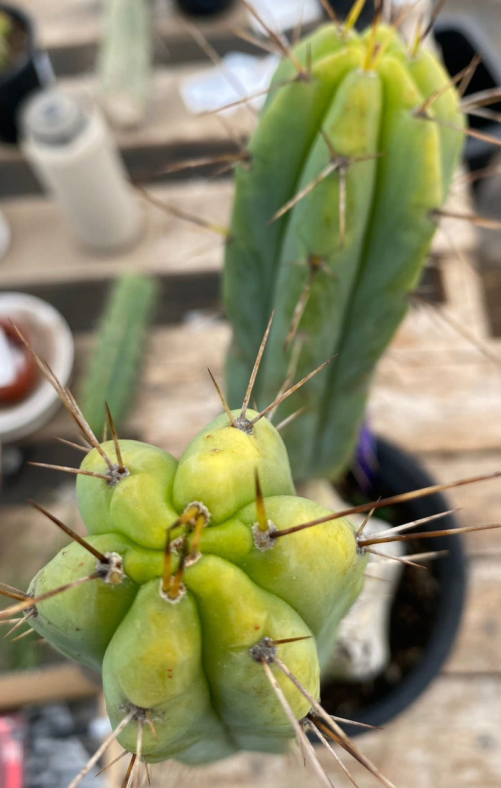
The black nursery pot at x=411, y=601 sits 562 mm from the camera.
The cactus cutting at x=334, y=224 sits 405 mm from the camera.
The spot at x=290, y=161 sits 420 mm from the camera.
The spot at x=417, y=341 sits 668 mm from the camera.
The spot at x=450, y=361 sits 657 mm from the camera.
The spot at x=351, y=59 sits 399 mm from the camera.
